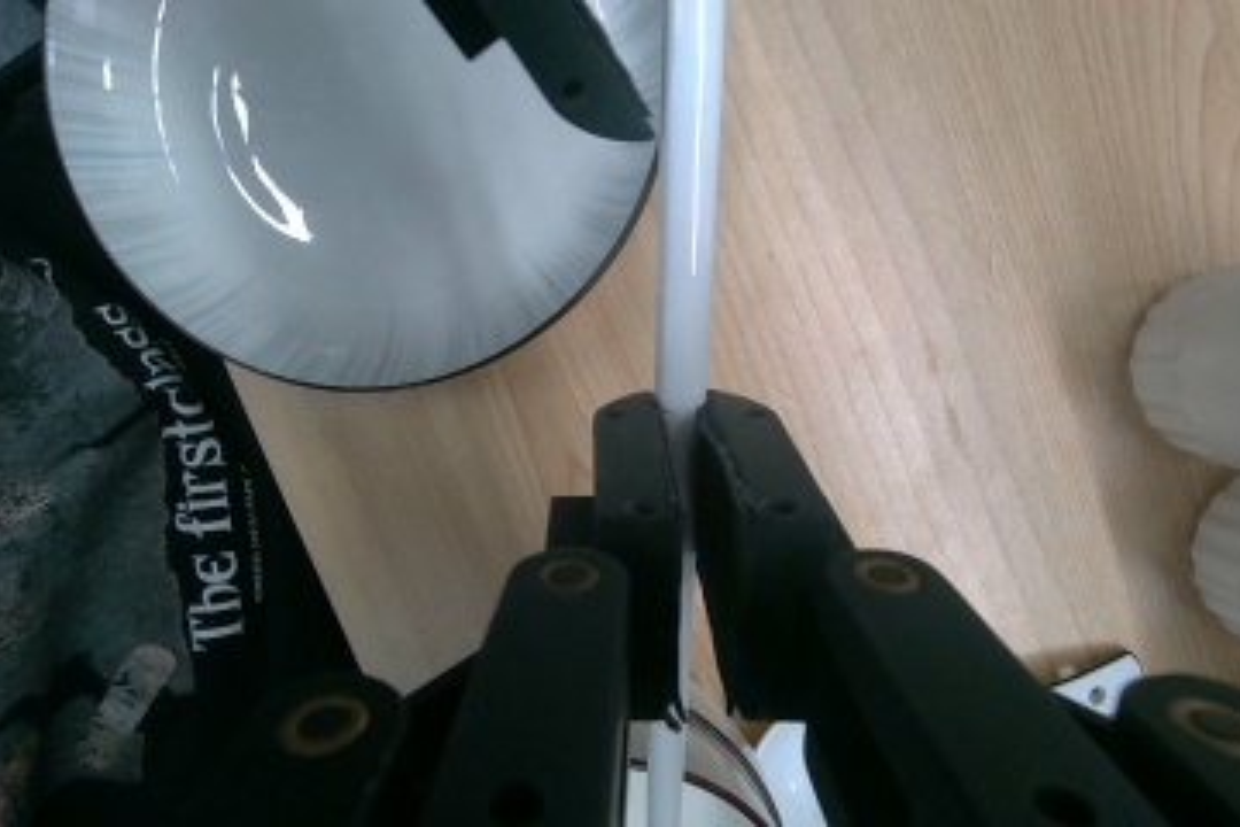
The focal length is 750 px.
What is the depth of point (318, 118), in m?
0.24
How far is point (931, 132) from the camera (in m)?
0.23
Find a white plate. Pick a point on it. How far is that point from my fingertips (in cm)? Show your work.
Where the fingertips would meet: pixel (670, 468), depth ≈ 11.2 cm
White plate: pixel (356, 211), depth ≈ 23.7 cm
Forward = object depth - fingertip depth = 23.7 - 11.2 = 12.5 cm
Right of the fingertips ≈ -9.0 cm
Down from the fingertips ≈ -7.2 cm
Total distance = √(forward² + right² + down²) = √(12.5² + (-9.0)² + (-7.2)²) = 17.0 cm
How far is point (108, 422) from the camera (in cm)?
27.3
